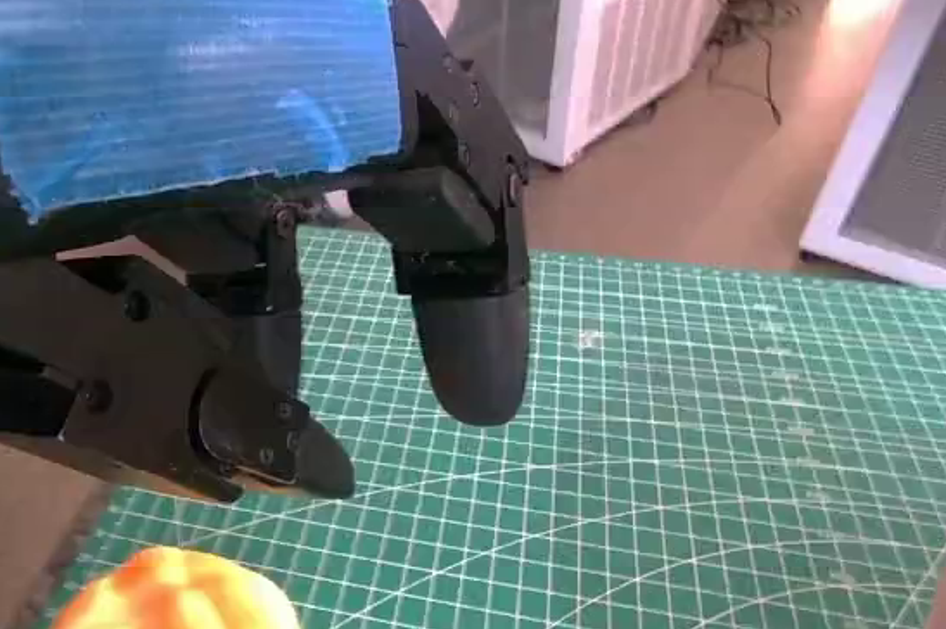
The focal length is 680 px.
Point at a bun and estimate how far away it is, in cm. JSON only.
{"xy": [165, 624], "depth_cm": 16.1}
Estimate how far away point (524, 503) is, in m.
0.25
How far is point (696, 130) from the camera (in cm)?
170.0
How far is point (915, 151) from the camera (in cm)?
121.7
